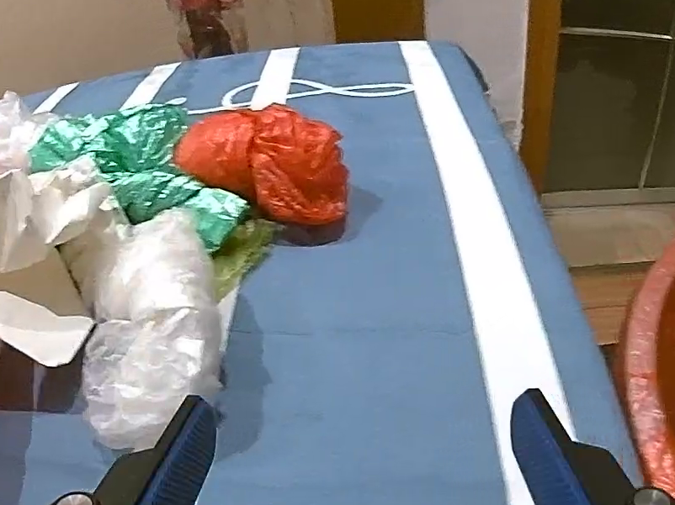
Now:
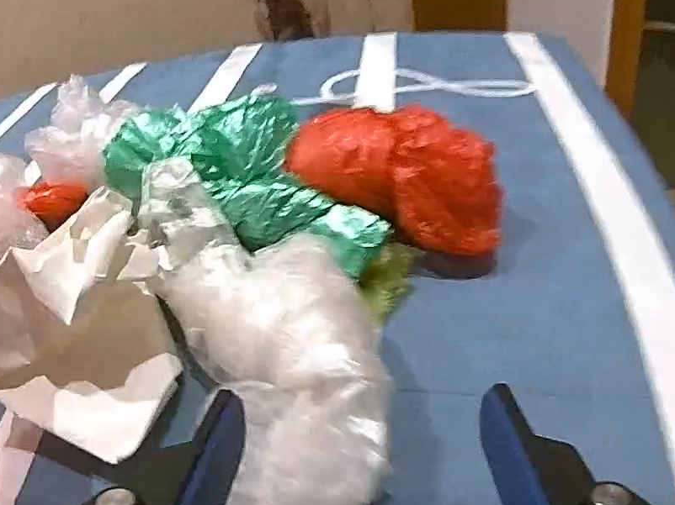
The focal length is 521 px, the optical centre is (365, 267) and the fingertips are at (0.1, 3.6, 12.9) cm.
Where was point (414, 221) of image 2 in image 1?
[269, 198]
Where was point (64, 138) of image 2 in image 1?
out of view
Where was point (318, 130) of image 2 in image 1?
[200, 129]
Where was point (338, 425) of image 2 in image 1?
[167, 344]
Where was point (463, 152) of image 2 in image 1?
[309, 138]
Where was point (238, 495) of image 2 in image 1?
[97, 406]
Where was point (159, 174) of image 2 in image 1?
[71, 170]
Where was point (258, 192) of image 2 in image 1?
[144, 178]
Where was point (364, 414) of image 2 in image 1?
[187, 335]
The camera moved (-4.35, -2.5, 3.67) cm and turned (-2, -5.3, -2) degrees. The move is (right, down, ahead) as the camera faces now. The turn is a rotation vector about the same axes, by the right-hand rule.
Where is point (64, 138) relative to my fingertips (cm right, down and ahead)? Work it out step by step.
Same point in image 1: out of view, so can't triangulate
Estimated depth: about 23.8 cm
Right of the camera: about -16.1 cm
Down from the camera: about -6.9 cm
From the fingertips = (right, down, depth) - fingertips = (-16.1, -6.9, 23.8) - (0.1, 3.6, 12.9) = (-16.2, -10.5, 10.9) cm
Would closing now pinch that exact spot? no
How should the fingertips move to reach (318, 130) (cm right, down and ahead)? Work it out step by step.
Same point in image 1: (200, 129)
Lens distortion: too large to triangulate
Estimated depth: about 23.9 cm
Right of the camera: about -2.2 cm
Down from the camera: about -6.5 cm
From the fingertips = (right, down, depth) - fingertips = (-2.2, -6.5, 23.9) - (0.1, 3.6, 12.9) = (-2.3, -10.1, 11.0) cm
Would closing now pinch that exact spot? no
